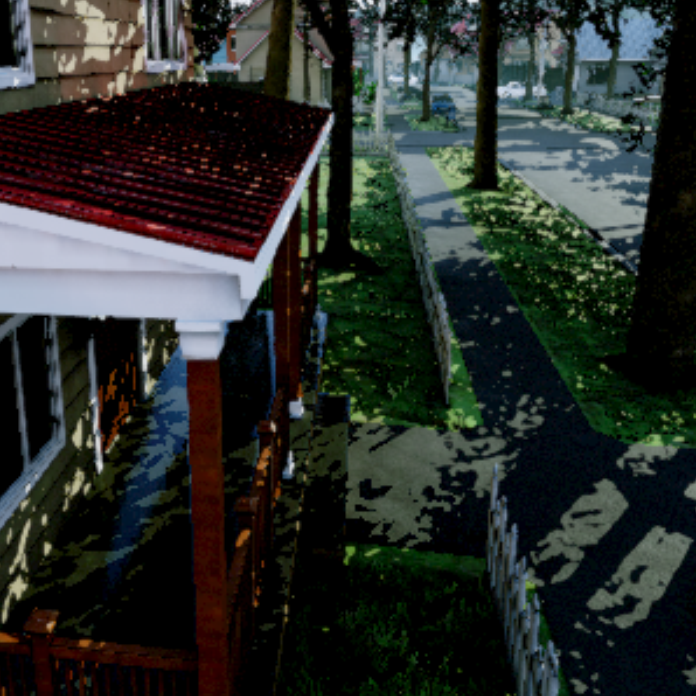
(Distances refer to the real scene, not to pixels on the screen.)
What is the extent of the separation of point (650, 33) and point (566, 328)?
63.9m

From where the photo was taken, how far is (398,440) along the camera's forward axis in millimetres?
8977

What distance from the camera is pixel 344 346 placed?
11464 millimetres

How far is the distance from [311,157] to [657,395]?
6.45 meters

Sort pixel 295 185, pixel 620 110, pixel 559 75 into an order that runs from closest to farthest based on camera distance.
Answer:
pixel 295 185, pixel 620 110, pixel 559 75

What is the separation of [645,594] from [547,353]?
17.2ft

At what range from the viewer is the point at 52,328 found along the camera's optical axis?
5844 mm

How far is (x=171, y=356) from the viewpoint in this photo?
32.3ft

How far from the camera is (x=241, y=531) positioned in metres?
4.97

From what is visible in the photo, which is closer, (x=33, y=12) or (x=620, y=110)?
(x=33, y=12)

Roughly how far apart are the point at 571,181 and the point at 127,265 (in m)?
26.0

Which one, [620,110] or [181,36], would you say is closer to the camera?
[181,36]

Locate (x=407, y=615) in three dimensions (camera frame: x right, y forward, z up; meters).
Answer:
(0.41, 6.25, -2.02)

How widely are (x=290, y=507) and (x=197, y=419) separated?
3618 mm

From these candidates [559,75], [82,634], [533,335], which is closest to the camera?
[82,634]

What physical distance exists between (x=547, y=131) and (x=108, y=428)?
39317mm

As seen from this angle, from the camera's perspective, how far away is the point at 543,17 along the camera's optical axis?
49353mm

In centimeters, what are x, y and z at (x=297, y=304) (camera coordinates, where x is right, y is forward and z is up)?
(-57, 796, 50)

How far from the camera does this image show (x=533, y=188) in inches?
999

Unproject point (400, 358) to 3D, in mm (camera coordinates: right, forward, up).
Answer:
(706, 11241, -76)

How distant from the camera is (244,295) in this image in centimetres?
315

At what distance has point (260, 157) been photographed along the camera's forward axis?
537 cm

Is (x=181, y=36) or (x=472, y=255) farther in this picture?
(x=472, y=255)
